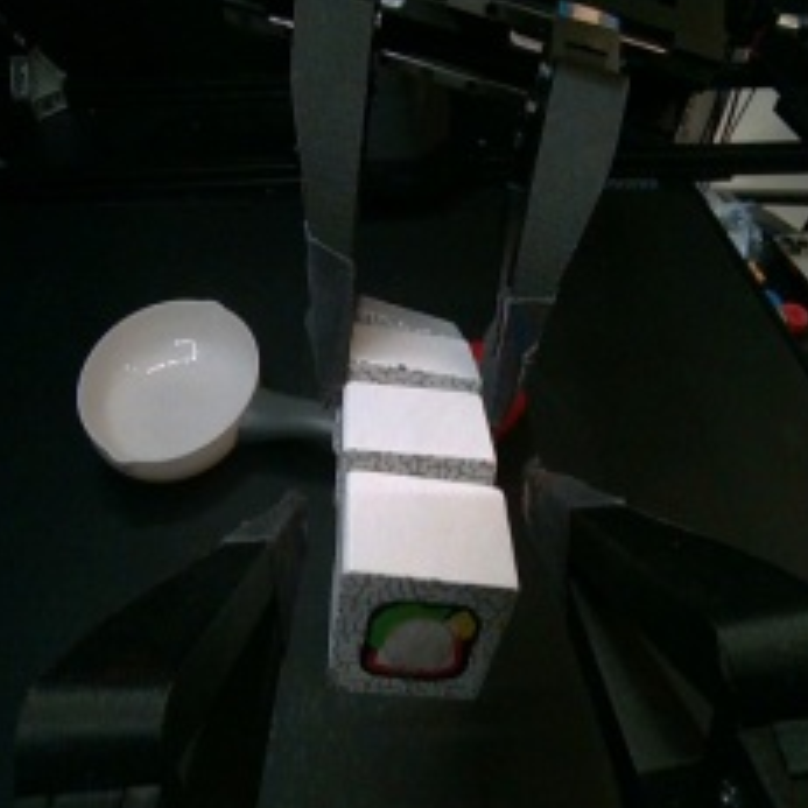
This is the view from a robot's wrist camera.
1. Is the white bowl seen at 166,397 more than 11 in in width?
No.
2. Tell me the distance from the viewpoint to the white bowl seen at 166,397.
Estimated at 0.378 m.
